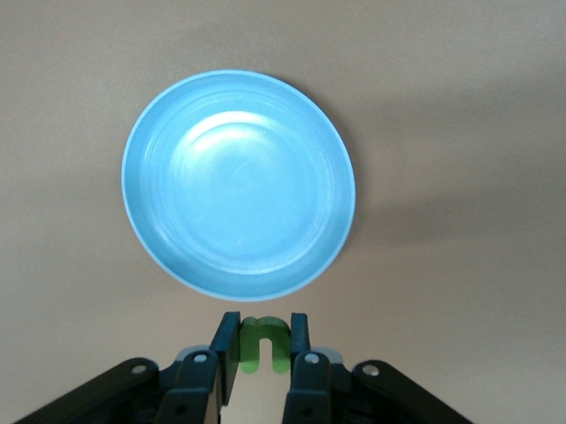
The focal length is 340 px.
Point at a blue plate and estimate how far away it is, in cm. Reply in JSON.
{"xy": [239, 189], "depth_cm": 30.7}
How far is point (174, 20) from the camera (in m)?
0.27
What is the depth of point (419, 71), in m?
0.27
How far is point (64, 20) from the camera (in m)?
0.28
